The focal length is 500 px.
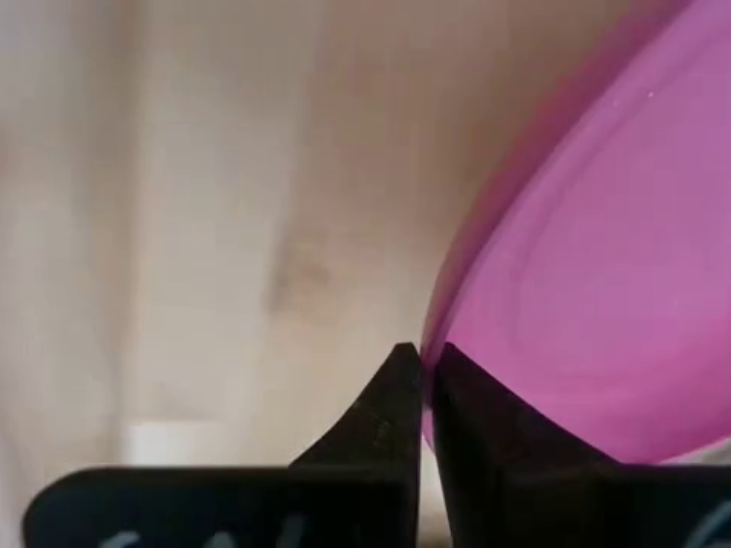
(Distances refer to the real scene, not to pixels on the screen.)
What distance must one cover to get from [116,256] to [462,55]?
0.402 feet

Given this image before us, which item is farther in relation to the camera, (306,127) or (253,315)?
(253,315)

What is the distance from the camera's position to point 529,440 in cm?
6.3

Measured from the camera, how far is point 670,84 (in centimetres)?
10.7

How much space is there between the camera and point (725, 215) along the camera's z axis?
0.429 feet

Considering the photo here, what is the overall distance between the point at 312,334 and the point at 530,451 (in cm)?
14.7

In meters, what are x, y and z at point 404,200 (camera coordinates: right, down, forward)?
(0.013, -0.025, 0.168)

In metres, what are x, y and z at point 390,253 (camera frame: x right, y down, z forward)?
(0.010, -0.008, 0.182)

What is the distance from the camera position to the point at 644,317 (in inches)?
5.82

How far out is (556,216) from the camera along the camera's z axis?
12.0cm

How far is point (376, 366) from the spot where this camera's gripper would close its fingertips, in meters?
0.113

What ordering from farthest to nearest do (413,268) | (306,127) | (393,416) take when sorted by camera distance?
(413,268)
(306,127)
(393,416)

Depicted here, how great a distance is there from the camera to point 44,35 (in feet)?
0.387

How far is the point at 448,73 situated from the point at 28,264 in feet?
0.460

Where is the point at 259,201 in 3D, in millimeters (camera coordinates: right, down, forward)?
(-33, -23, 158)

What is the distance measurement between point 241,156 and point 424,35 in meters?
0.062

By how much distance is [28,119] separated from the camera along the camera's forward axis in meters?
0.129

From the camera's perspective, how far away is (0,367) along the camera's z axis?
17.7cm

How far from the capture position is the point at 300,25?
0.125 meters

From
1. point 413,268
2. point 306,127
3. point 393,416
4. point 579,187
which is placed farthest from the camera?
point 413,268

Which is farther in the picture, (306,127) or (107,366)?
(107,366)

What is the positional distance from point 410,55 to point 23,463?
0.729ft

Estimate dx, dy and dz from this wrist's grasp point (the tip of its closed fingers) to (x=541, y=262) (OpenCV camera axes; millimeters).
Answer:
(31, -22, 18)

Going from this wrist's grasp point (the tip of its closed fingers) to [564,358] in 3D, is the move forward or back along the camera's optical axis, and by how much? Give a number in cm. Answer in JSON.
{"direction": "forward", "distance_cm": 4.2}

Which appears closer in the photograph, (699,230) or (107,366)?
(699,230)

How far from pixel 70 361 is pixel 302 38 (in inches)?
5.56

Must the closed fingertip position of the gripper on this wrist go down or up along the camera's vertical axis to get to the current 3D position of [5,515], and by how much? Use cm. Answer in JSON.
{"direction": "down", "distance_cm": 9.0}
